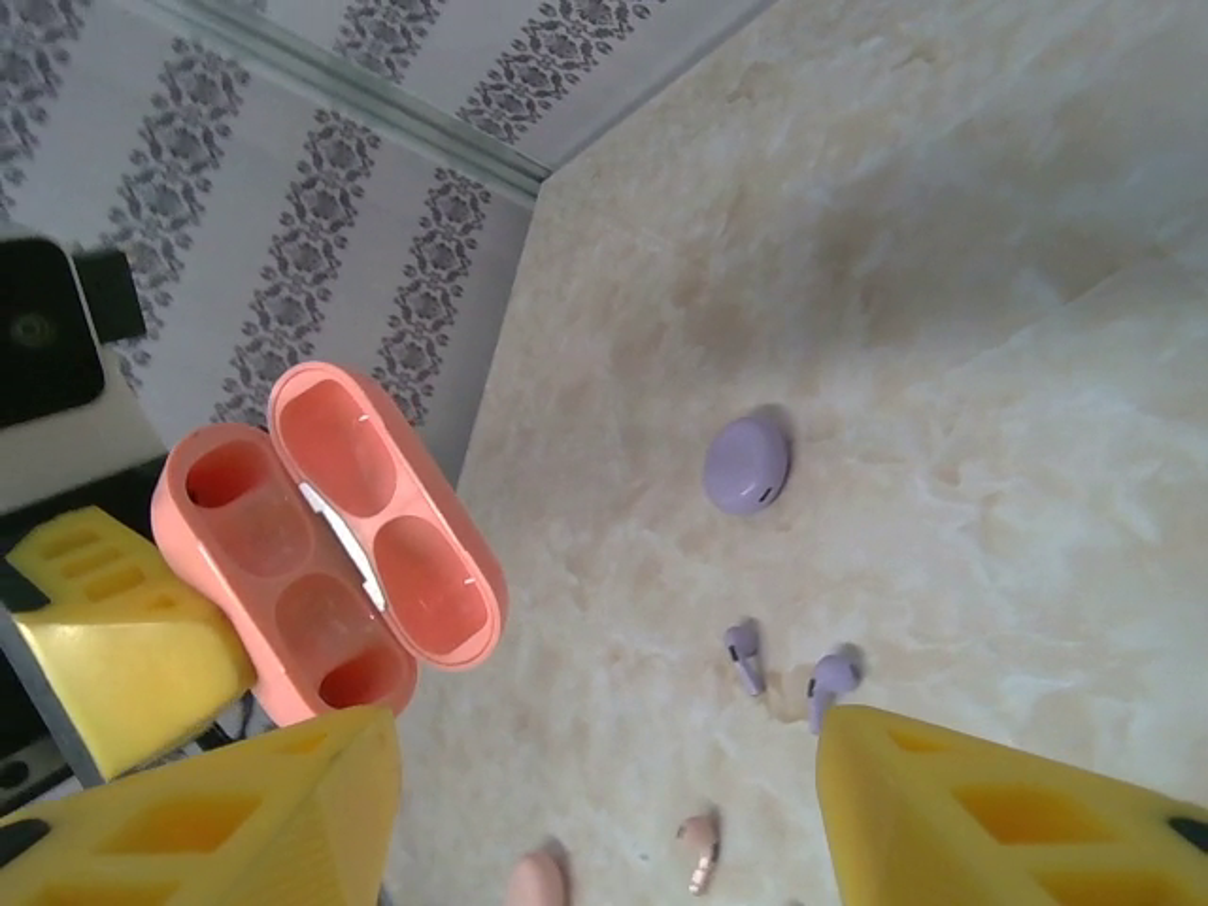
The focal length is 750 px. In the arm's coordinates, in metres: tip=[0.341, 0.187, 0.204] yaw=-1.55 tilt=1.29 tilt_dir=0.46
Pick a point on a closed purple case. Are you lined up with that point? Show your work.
Closed purple case: pixel (748, 463)
Spot straight below the gripper: right of the picture
Offset right in the picture ≈ -0.125 m
Offset up in the picture ≈ 0.177 m
Picture right, in the arm's axes = (cos(yaw), sin(yaw)) = (cos(-1.55), sin(-1.55)) = (0.021, -1.000)
Picture up, in the arm's axes = (-sin(yaw), cos(yaw)) = (1.000, 0.021)
Move = offset right · picture right + offset up · picture up = -0.125 · (0.021, -1.000) + 0.177 · (1.000, 0.021) = (0.174, 0.129) m
Target = tip + move = (0.341, 0.187) + (0.174, 0.129) = (0.515, 0.316) m
Distance to move = √(0.174² + 0.129²) = 0.217 m
Lined up (within 0.02 m)? 0.217 ≥ 0.02, so no
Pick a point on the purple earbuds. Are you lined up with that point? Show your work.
Purple earbuds: pixel (744, 655)
Spot straight below the gripper: right of the picture
Offset right in the picture ≈ -0.158 m
Offset up in the picture ≈ 0.094 m
Picture right, in the arm's axes = (cos(yaw), sin(yaw)) = (cos(-1.55), sin(-1.55)) = (0.021, -1.000)
Picture up, in the arm's axes = (-sin(yaw), cos(yaw)) = (1.000, 0.021)
Move = offset right · picture right + offset up · picture up = -0.158 · (0.021, -1.000) + 0.094 · (1.000, 0.021) = (0.091, 0.160) m
Target = tip + move = (0.341, 0.187) + (0.091, 0.160) = (0.432, 0.347) m
Distance to move = √(0.091² + 0.160²) = 0.184 m
Lined up (within 0.02 m)? 0.184 ≥ 0.02, so no
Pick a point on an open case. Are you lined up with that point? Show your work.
Open case: pixel (331, 548)
Spot straight below the gripper: right of the picture
Offset right in the picture ≈ -0.042 m
Offset up in the picture ≈ 0.037 m
Picture right, in the arm's axes = (cos(yaw), sin(yaw)) = (cos(-1.55), sin(-1.55)) = (0.021, -1.000)
Picture up, in the arm's axes = (-sin(yaw), cos(yaw)) = (1.000, 0.021)
Move = offset right · picture right + offset up · picture up = -0.042 · (0.021, -1.000) + 0.037 · (1.000, 0.021) = (0.036, 0.043) m
Target = tip + move = (0.341, 0.187) + (0.036, 0.043) = (0.377, 0.230) m
Distance to move = √(0.036² + 0.043²) = 0.056 m
Lined up (within 0.02 m)? 0.056 ≥ 0.02, so no
